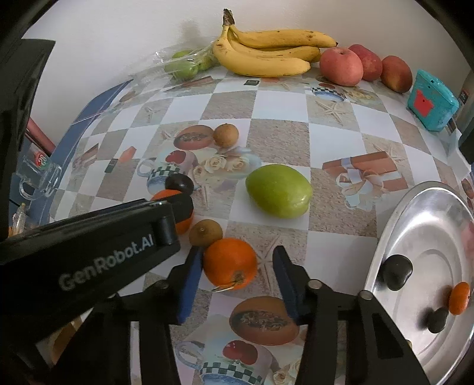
(1) Check whether the orange at <229, 262> measures more than 2 cm from side to side.
Solution: yes
(2) When you look at this picture and think about how far things are from the camera, which would you say is nearer, the dark fruit at <180, 182> or the green fruit at <278, 189>? Answer in a sentence.
Solution: The green fruit is closest.
(3) What's the distance between the dark fruit at <180, 182> and the green fruit at <278, 189>, in centimeters? Tell me briefly.
Solution: Close to 8.6 cm.
